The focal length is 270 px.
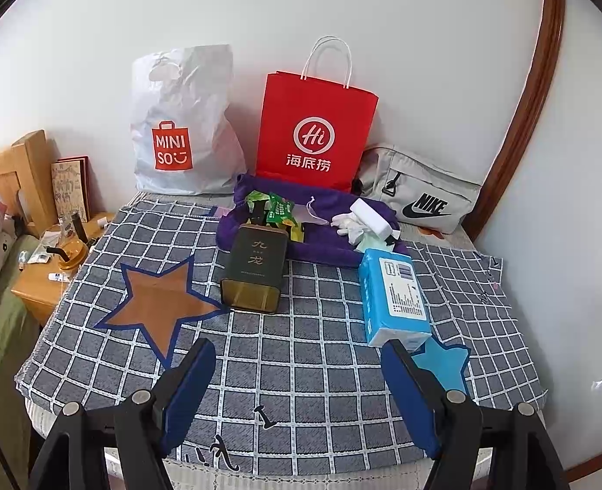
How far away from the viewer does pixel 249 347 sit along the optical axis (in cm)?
32.1

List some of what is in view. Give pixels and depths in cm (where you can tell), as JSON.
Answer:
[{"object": "checked cloth", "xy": [303, 362], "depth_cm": 32.1}, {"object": "purple cloth", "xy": [329, 245]}]

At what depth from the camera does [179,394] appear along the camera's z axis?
0.229 ft

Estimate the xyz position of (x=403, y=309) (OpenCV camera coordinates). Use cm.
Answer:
(14.5, 8.8, 35.2)

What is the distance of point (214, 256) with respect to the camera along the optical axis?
42.7 centimetres

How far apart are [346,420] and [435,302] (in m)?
0.290

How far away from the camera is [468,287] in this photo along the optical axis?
0.514 meters

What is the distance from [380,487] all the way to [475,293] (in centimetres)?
45.9

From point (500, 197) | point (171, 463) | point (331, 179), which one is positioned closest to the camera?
point (171, 463)

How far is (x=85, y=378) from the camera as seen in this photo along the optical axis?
22.0 cm

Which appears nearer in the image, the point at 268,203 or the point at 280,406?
the point at 280,406

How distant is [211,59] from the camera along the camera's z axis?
0.352 meters

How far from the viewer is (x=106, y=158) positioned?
62.0cm

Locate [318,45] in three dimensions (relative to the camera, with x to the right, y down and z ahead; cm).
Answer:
(4.2, -46.9, 49.4)

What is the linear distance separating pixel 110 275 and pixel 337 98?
52.4 centimetres

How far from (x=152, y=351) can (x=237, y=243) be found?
19.3 cm

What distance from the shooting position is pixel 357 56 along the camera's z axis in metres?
0.513

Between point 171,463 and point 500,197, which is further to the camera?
point 500,197
